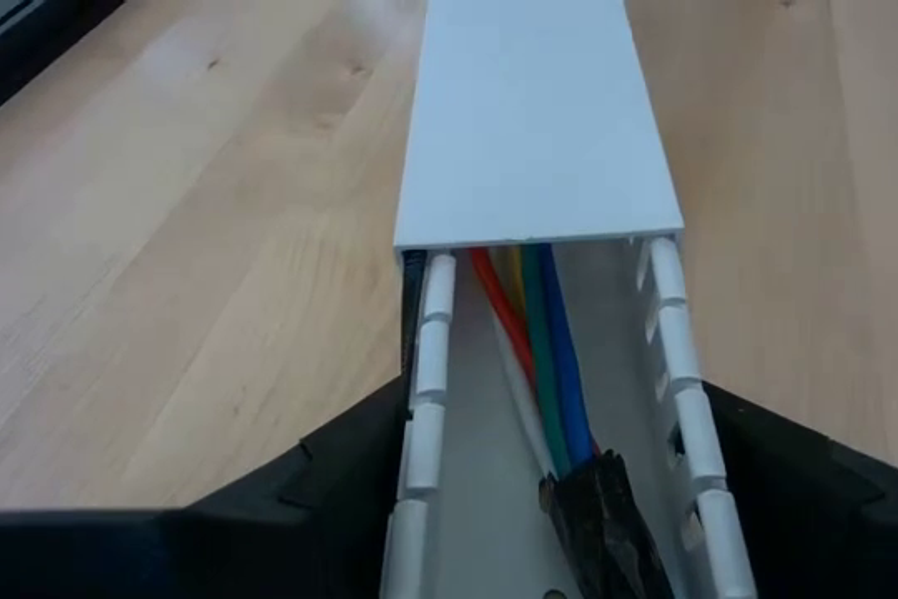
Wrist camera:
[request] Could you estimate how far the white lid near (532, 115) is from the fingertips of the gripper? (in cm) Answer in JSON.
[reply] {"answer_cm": 5.8}
